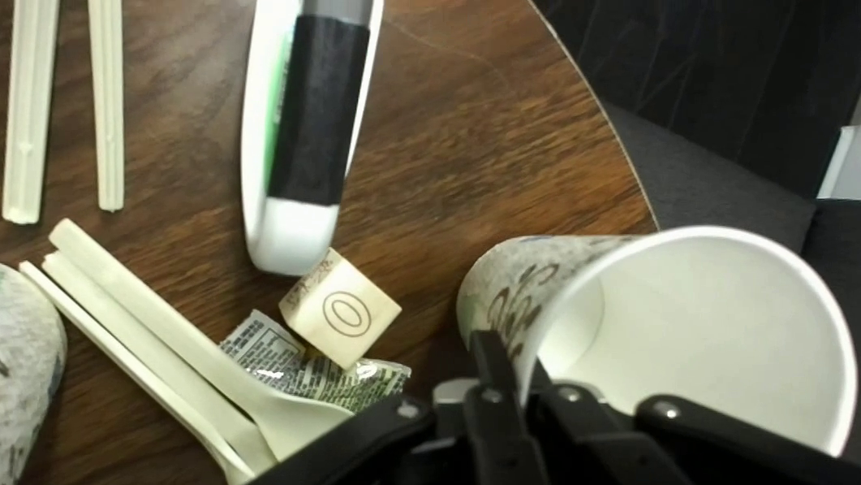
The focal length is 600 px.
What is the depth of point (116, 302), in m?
0.219
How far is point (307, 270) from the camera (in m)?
0.189
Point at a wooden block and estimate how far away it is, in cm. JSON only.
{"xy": [345, 312], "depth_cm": 22.1}
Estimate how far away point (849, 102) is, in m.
1.671
